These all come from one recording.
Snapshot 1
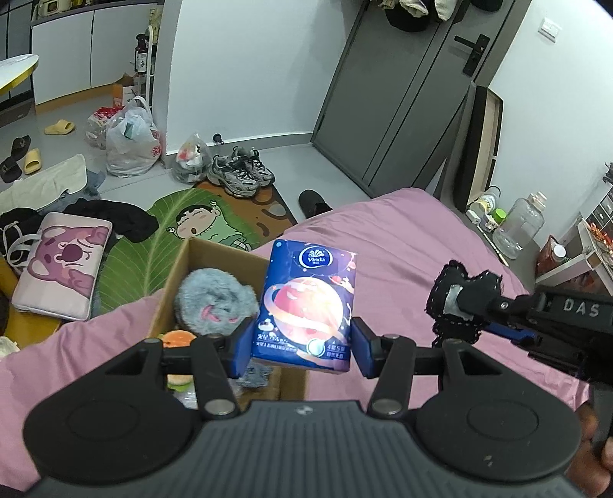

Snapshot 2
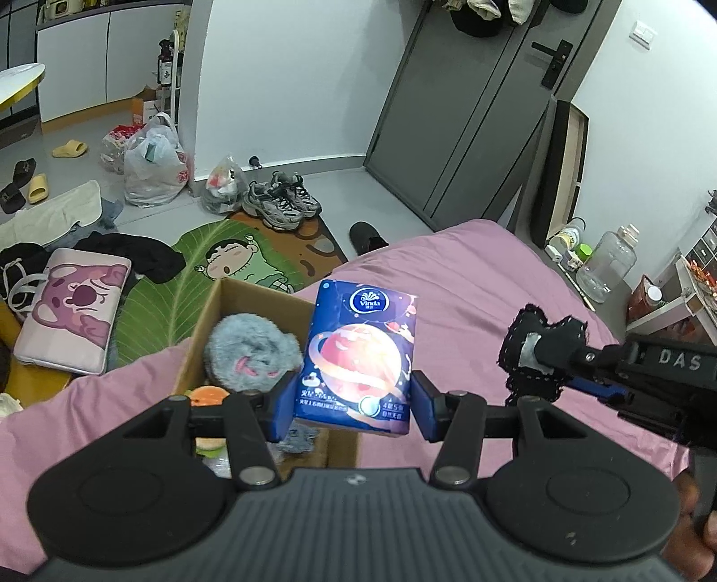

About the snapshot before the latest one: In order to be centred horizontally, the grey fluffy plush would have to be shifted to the right.
